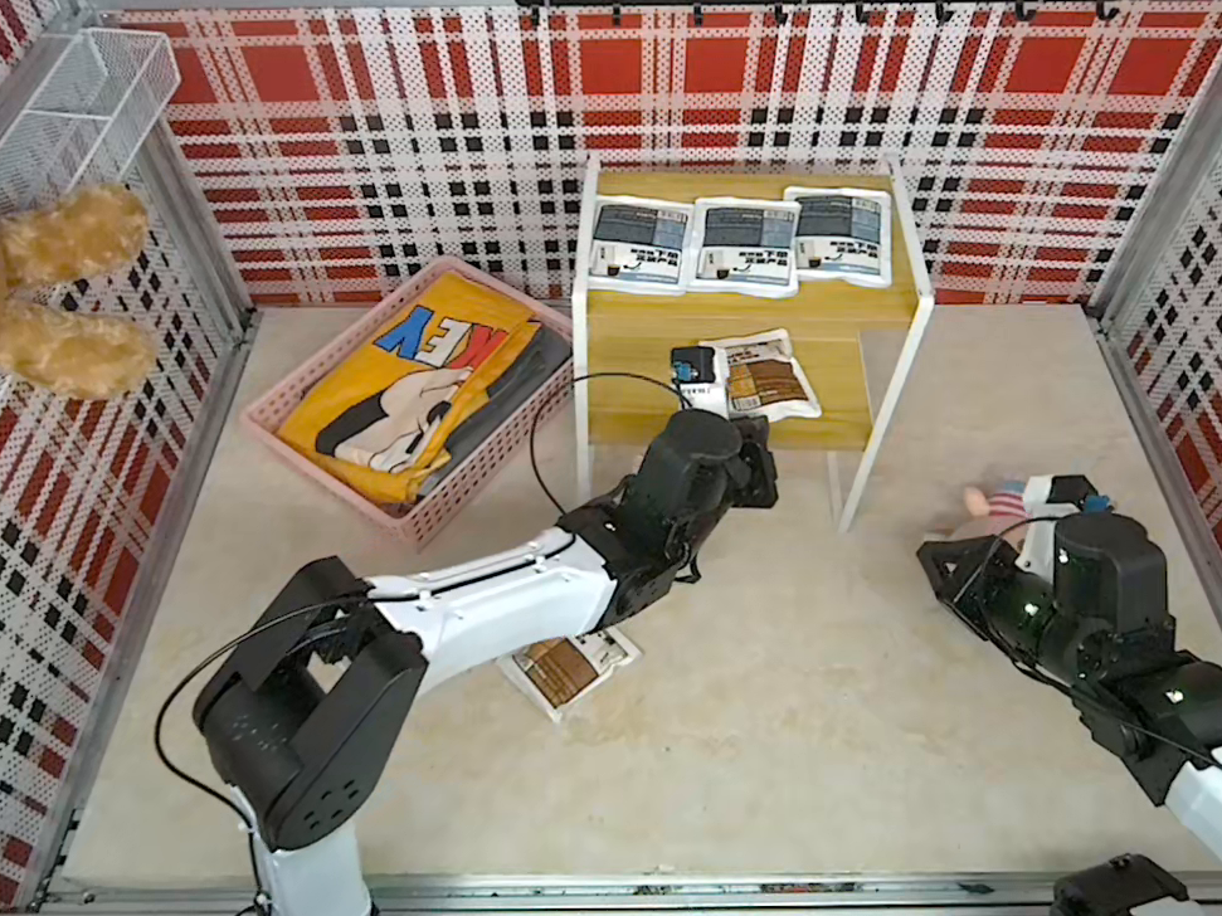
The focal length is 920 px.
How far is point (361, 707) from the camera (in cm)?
46.5
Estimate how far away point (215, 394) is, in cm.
121.3
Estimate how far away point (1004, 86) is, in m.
1.041
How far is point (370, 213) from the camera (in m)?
1.172
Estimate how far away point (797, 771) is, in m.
0.857
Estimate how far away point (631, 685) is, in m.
0.907
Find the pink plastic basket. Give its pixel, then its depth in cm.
(263, 425), 103.4 cm
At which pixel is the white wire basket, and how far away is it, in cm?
(81, 115), 78.9 cm
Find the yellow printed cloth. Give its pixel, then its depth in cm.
(381, 420), 103.2 cm
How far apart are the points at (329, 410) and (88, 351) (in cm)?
40.6
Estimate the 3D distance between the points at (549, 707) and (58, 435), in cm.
54.8
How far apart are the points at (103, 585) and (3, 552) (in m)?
0.164
